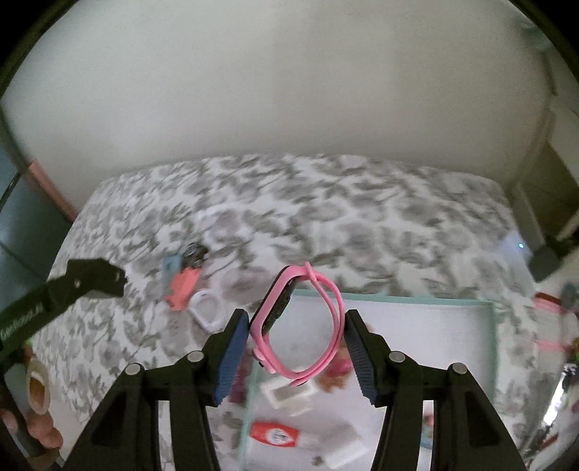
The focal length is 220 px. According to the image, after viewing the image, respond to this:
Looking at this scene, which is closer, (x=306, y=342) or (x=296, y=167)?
(x=306, y=342)

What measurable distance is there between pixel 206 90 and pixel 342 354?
53.0 cm

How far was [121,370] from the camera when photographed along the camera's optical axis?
249 millimetres

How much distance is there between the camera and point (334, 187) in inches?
14.28

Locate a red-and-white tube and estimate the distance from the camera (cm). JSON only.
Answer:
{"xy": [276, 435], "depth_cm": 17.9}

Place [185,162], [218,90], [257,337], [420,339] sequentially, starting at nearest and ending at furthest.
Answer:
[257,337]
[420,339]
[218,90]
[185,162]

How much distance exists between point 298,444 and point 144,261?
0.380 m

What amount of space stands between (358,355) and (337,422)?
175 millimetres

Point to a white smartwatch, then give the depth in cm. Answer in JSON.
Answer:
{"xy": [206, 308], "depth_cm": 28.9}

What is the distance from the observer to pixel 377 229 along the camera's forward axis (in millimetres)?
300

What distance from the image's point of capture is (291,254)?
308mm

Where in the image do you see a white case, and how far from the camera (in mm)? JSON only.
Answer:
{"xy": [289, 392], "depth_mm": 198}

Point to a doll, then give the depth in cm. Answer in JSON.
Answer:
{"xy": [336, 373], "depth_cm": 19.8}

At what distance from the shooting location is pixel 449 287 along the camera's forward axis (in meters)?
0.249

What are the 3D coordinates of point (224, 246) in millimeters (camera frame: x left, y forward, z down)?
(106, 334, -13)

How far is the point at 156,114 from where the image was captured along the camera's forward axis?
40.6 cm

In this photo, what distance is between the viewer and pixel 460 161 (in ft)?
1.174

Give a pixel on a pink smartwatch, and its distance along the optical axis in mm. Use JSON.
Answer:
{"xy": [298, 319], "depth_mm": 262}

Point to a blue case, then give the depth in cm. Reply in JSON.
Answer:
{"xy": [169, 270], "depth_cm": 29.1}

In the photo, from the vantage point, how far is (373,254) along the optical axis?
0.292m

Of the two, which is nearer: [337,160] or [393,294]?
[393,294]

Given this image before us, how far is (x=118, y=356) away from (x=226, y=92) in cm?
54.1

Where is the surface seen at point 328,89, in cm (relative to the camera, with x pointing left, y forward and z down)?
(-6.4, 32.5, -30.6)
